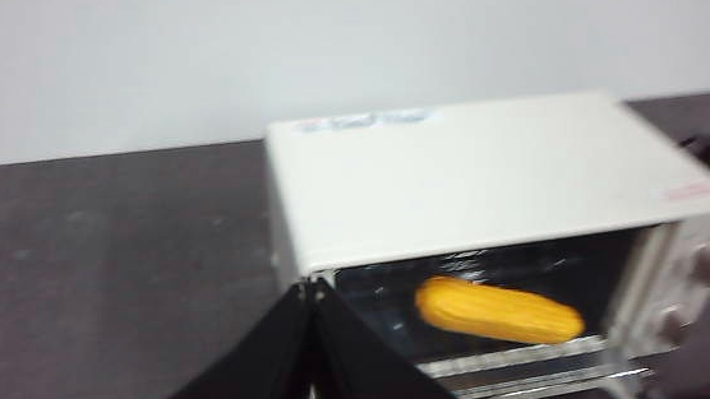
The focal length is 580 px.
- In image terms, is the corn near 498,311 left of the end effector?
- no
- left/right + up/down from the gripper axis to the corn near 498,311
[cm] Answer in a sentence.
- You'd move 15.3 centimeters to the right and 19.8 centimeters down.
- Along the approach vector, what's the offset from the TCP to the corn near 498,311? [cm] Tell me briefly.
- 30.4 centimeters or so.
